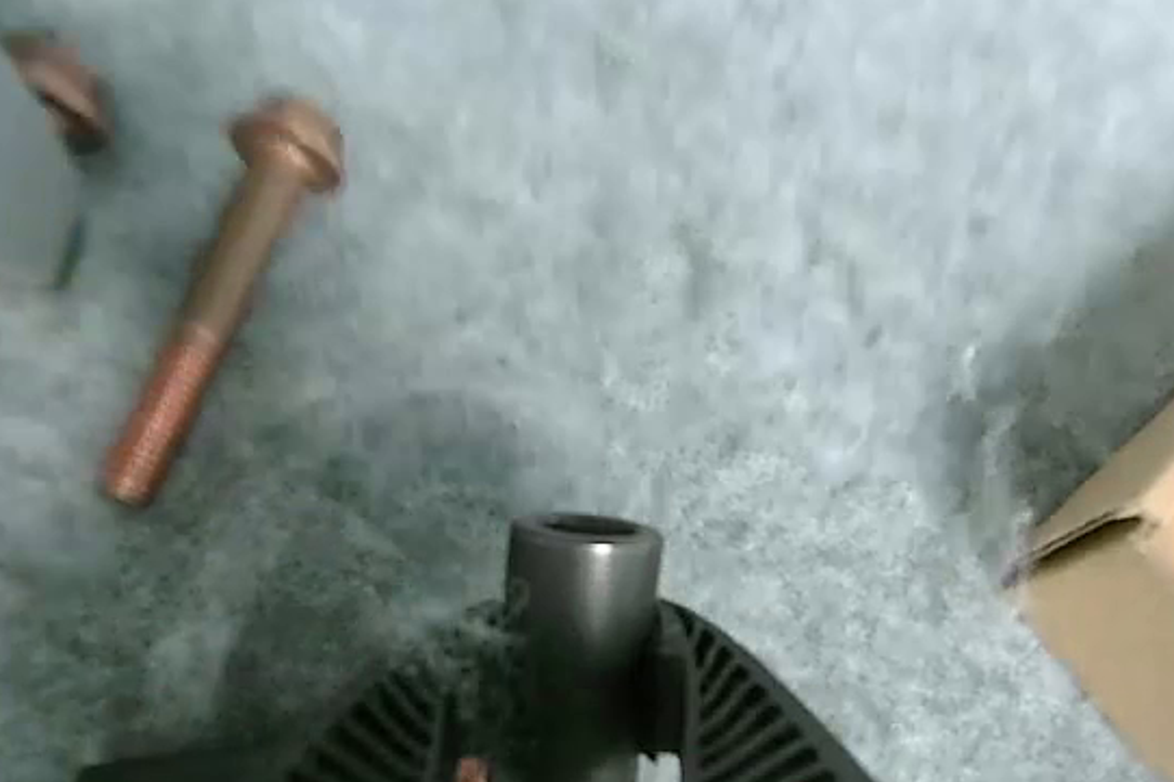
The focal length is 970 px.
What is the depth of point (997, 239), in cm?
20.4
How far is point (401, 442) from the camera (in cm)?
16.2
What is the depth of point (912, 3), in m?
0.222
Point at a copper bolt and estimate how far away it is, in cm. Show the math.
Pixel: (284, 141)
Edge pixels: (163, 480), (305, 103)
Span in pixels = sqrt((305 - 163)^2 + (480 - 103)^2) = 403 px
Actual span: about 6.7 cm
Depth = focal length * actual span / span in pixels = 970 * 6.7 / 403 = 16.1 cm
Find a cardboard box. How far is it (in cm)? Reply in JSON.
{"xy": [1159, 520], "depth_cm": 14.1}
